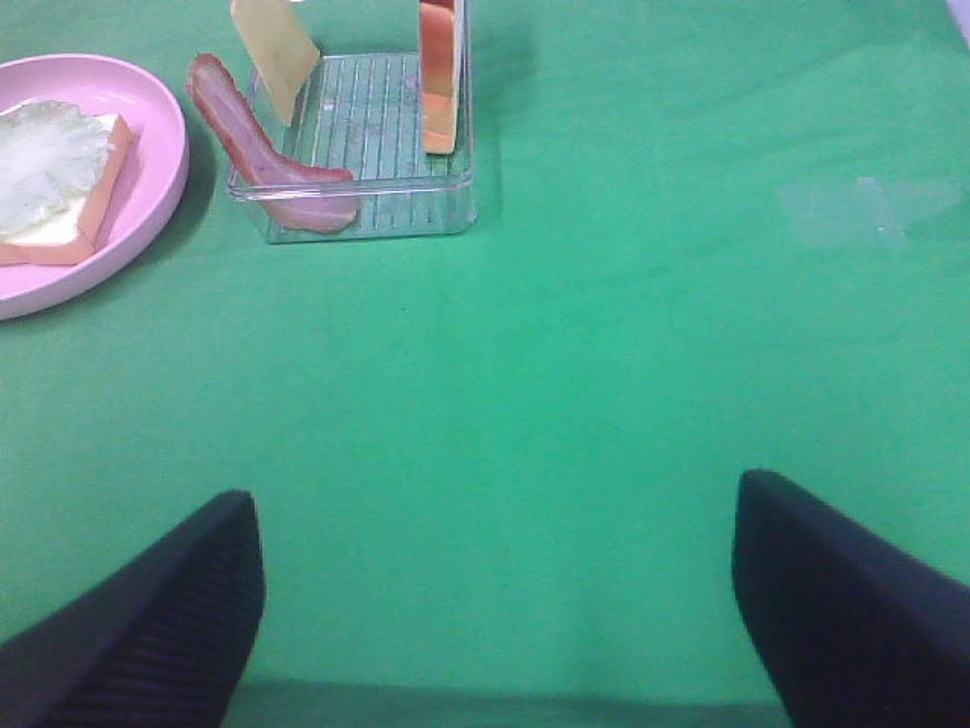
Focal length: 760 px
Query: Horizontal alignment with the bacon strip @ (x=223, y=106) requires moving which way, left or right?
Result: Left
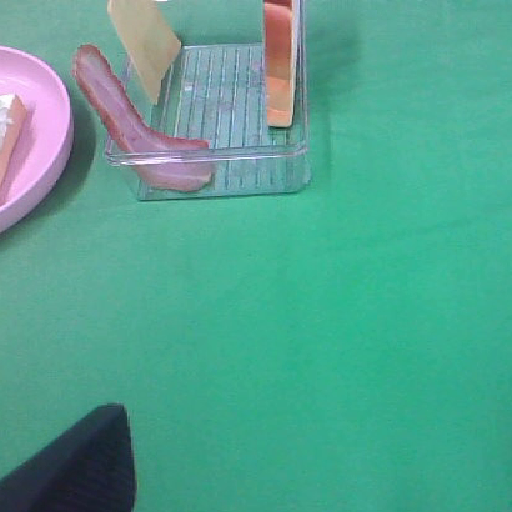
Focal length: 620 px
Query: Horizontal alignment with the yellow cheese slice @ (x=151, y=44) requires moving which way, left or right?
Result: Left
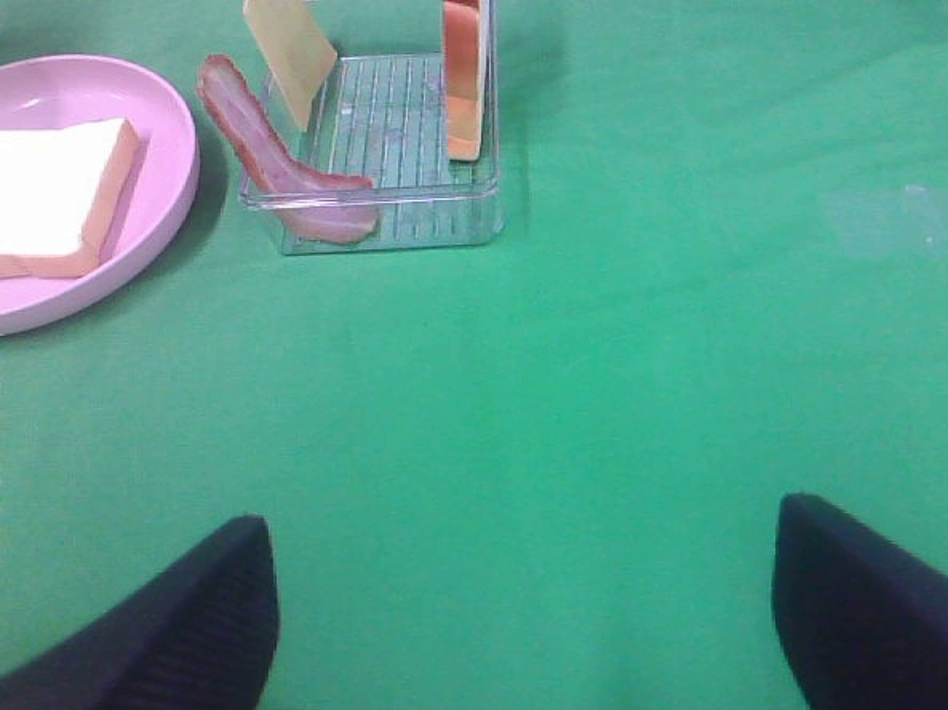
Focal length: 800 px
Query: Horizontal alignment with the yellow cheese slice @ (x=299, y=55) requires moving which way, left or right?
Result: Left
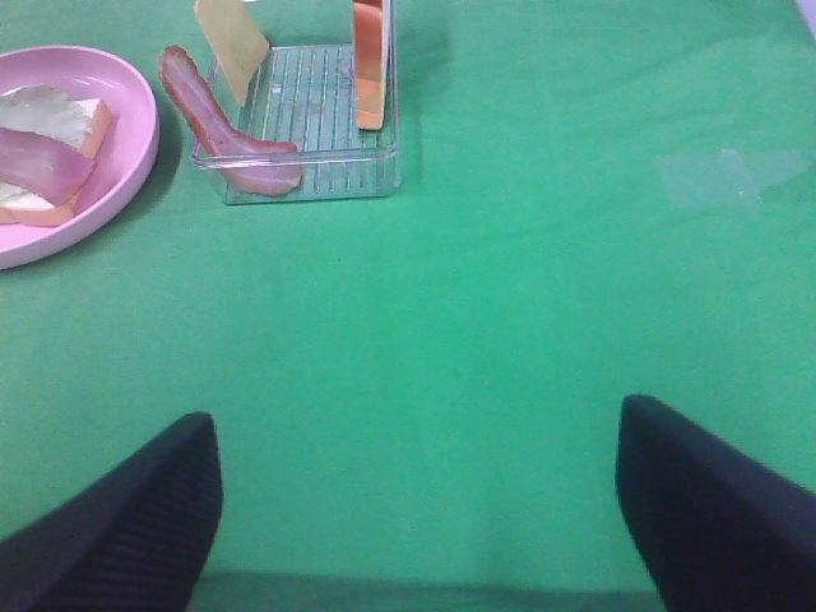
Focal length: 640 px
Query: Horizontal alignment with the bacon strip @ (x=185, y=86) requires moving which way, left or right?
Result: Left
